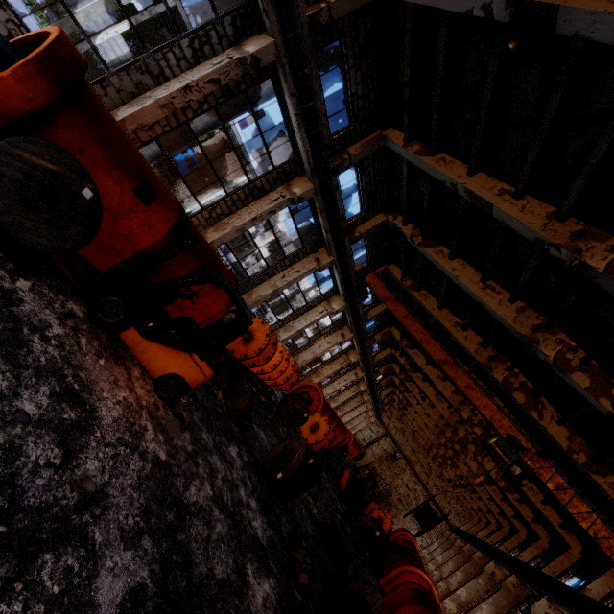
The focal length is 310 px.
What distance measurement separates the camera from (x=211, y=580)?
184 inches

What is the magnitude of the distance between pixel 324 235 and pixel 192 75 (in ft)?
26.2

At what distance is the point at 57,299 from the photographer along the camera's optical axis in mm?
4973

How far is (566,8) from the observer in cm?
548

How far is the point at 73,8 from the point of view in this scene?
34969 mm

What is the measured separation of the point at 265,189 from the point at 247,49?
14.8ft

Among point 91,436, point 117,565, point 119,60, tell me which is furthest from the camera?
point 119,60

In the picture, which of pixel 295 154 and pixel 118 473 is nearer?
pixel 118 473

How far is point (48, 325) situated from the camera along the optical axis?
4465mm

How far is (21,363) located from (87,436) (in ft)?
3.95

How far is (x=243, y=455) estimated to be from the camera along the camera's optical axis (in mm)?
8445

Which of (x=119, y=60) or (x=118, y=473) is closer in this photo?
(x=118, y=473)

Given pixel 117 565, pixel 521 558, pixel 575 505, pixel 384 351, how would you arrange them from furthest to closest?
pixel 384 351
pixel 521 558
pixel 575 505
pixel 117 565

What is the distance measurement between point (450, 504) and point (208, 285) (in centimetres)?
4831

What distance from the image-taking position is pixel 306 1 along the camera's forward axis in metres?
8.59

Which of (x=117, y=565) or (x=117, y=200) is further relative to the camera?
(x=117, y=200)

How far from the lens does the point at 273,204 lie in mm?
11867

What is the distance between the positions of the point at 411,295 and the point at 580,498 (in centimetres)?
1249

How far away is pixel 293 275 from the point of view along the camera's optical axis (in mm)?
15570

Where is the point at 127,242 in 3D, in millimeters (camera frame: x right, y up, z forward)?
(-3772, 1358, 6438)

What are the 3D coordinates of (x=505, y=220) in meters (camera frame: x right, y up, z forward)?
(5.98, 2.62, 9.27)

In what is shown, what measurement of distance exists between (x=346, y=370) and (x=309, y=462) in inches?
844

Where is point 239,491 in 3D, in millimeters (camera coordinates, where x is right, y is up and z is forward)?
(-1546, -4223, 7020)
